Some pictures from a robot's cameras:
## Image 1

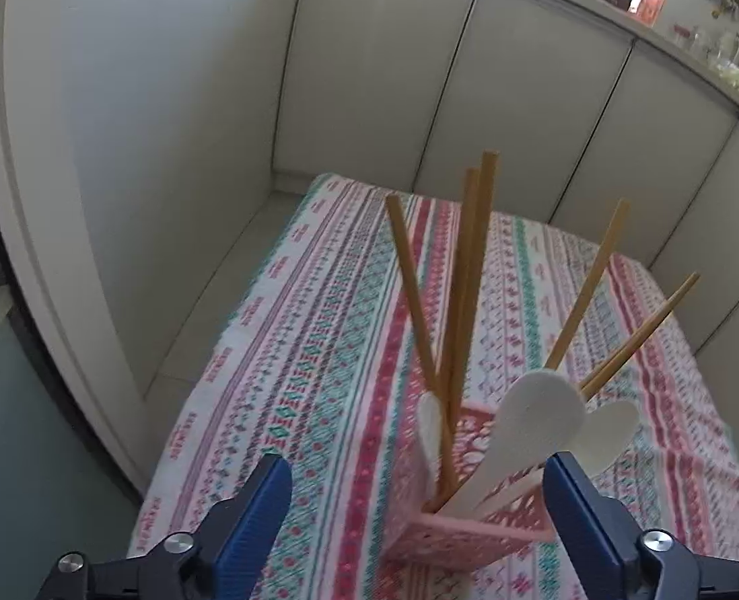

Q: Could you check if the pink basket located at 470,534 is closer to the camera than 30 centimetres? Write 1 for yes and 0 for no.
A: 1
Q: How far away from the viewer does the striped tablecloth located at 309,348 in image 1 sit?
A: Somewhere near 36.2 centimetres.
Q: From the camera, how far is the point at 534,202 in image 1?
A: It's about 106.5 centimetres away.
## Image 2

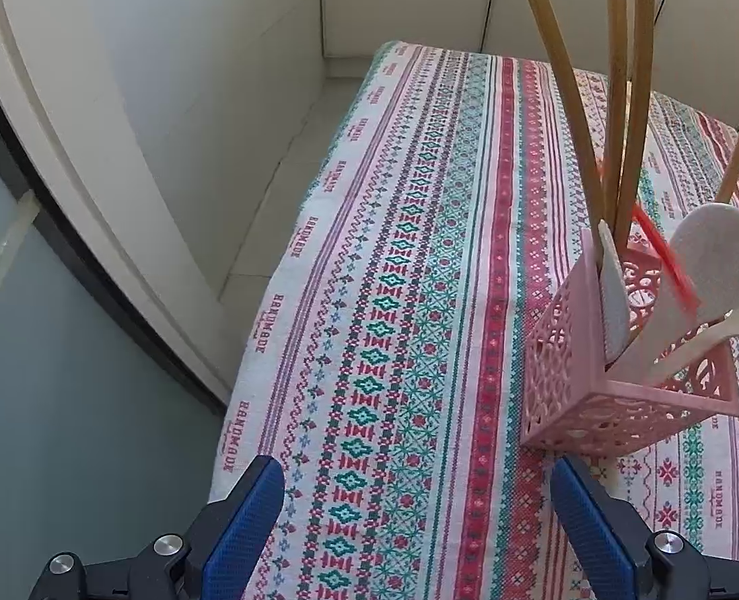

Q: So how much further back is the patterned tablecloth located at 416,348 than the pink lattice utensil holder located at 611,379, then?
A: I'd say 10.7 centimetres.
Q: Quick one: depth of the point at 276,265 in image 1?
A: It's roughly 43.5 centimetres from the lens.
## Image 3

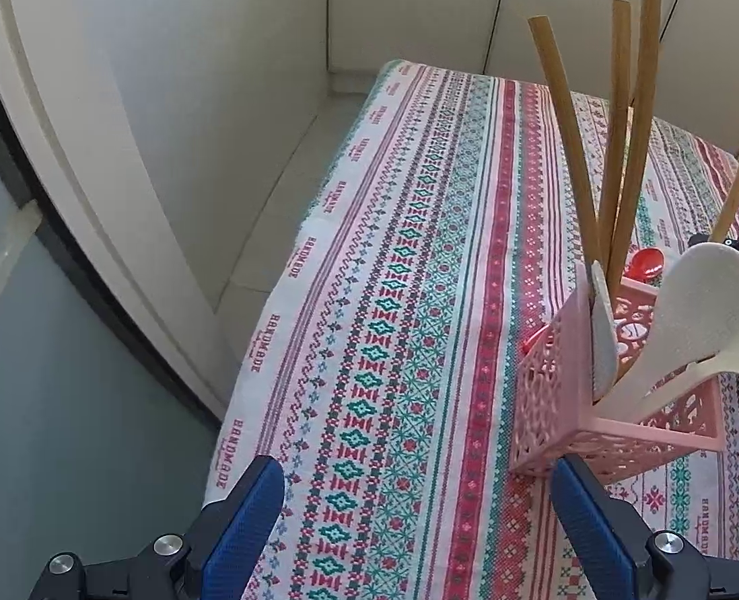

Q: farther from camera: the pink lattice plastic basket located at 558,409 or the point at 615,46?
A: The farther one is the pink lattice plastic basket located at 558,409.
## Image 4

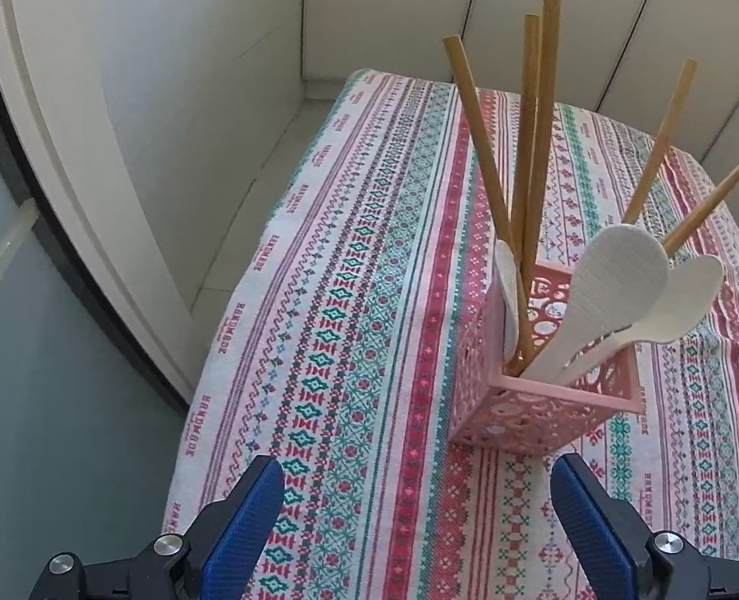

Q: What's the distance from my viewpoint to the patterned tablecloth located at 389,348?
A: About 27.6 centimetres from the camera.
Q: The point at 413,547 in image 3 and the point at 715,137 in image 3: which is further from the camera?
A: The point at 715,137 in image 3, it's more distant.
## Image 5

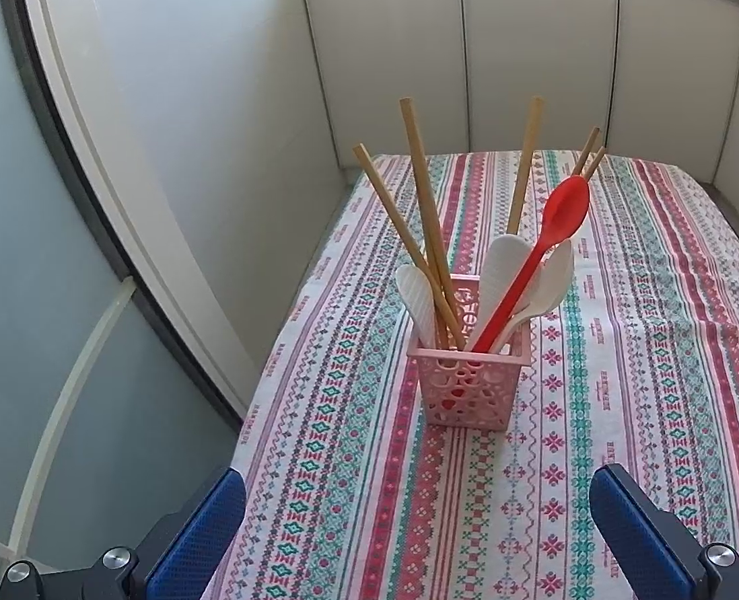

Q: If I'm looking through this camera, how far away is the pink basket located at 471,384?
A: 26.7 centimetres or so.
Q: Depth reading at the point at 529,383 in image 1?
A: The camera is 20.1 centimetres from the point at 529,383 in image 1.
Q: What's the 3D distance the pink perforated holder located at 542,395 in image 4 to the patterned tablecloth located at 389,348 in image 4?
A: Somewhere around 13.3 centimetres.
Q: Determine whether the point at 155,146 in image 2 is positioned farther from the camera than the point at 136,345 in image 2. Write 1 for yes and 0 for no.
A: 1
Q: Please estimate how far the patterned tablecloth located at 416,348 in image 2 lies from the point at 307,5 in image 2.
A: 89.8 centimetres
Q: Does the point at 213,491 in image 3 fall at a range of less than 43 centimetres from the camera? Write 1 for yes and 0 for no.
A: 1
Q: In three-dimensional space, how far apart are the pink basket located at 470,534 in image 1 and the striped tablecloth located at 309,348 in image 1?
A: I get 22.3 centimetres.
